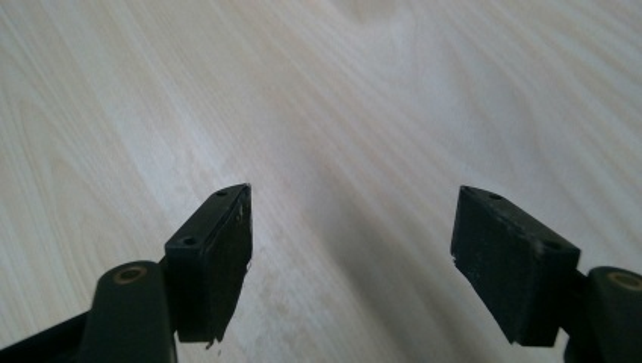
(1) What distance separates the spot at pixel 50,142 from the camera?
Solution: 173mm
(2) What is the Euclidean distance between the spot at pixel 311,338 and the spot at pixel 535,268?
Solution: 98mm
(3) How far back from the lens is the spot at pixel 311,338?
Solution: 136mm
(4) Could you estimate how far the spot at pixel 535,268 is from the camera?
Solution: 65mm
